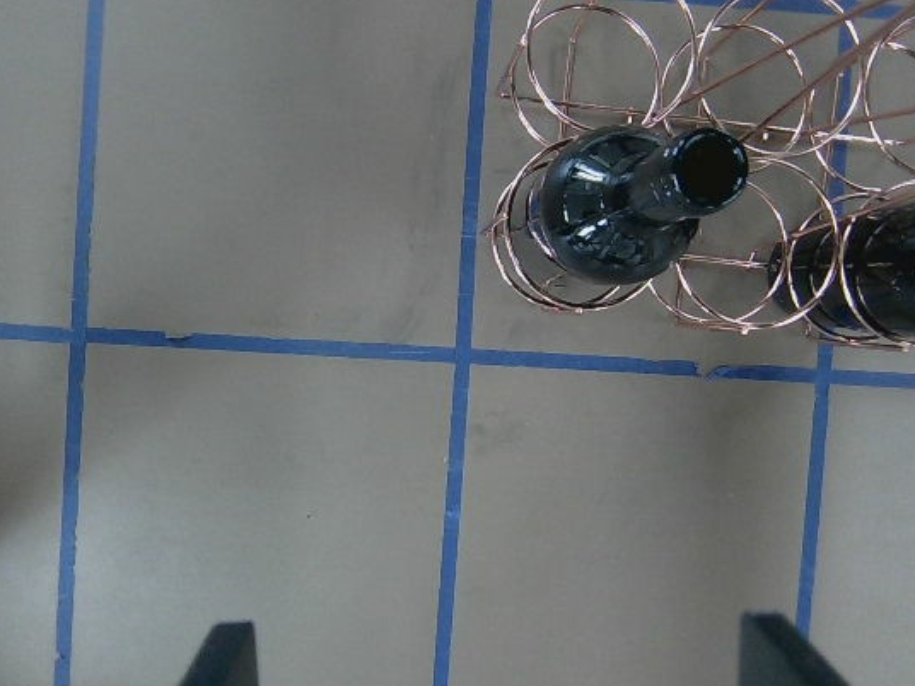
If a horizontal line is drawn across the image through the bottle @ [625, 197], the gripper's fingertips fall below it.
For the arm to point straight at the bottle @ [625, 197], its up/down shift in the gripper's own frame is 97 mm up.
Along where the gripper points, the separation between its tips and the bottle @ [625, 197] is 161 mm.
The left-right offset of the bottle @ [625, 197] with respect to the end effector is 62 mm to the right.
